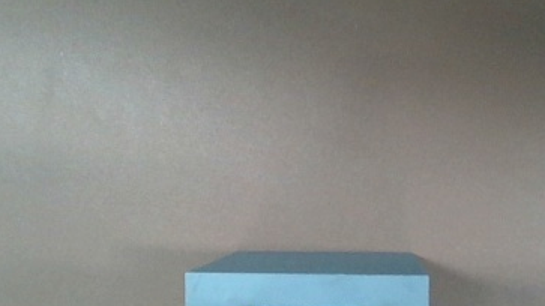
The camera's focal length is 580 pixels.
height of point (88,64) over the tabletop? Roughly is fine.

0 cm.

